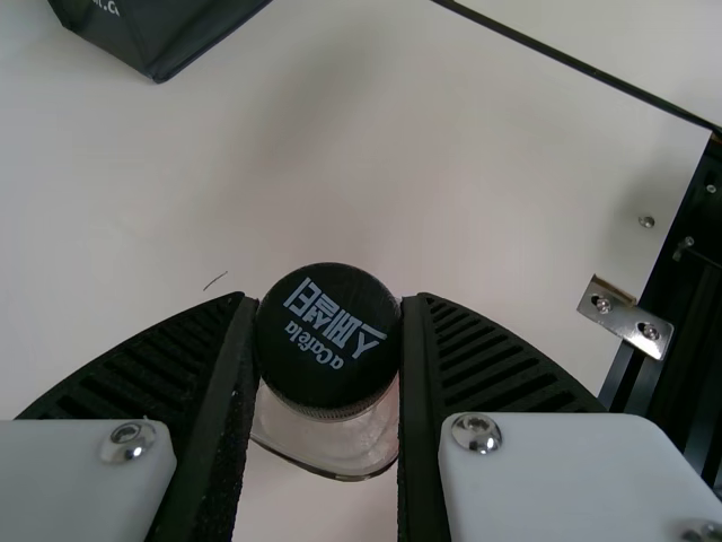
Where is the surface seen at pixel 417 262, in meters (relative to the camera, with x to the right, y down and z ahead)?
(0.046, -0.001, 0.354)

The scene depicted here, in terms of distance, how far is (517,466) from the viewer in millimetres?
63

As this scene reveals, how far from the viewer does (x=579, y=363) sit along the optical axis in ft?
1.080

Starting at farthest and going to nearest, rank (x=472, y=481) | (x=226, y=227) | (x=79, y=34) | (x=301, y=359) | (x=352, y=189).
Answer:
(x=79, y=34), (x=352, y=189), (x=226, y=227), (x=301, y=359), (x=472, y=481)

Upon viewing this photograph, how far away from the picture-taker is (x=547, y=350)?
1.087 feet

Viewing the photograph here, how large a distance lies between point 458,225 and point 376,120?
13.1cm

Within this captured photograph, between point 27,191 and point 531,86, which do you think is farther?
point 531,86

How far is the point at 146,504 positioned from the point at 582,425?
66 mm

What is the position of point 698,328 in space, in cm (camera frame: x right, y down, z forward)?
(27.2, 5.2, 35.0)

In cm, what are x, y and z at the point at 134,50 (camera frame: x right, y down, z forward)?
(-20.6, -19.4, 39.6)

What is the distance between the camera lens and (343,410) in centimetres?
11.0

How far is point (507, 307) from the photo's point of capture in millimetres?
343

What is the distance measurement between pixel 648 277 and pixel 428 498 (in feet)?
1.240

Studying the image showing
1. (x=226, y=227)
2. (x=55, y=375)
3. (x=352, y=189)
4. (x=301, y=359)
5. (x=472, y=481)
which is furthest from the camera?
(x=352, y=189)

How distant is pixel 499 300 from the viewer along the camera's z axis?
0.345 m

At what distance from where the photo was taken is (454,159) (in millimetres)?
401

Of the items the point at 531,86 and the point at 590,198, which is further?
the point at 531,86

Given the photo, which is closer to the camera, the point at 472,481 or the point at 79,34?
the point at 472,481

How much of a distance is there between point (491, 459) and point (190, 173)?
1.206 ft

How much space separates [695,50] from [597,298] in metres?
0.356

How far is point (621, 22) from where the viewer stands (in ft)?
1.656

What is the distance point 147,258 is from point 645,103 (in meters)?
0.501

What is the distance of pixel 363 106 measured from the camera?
0.421 m
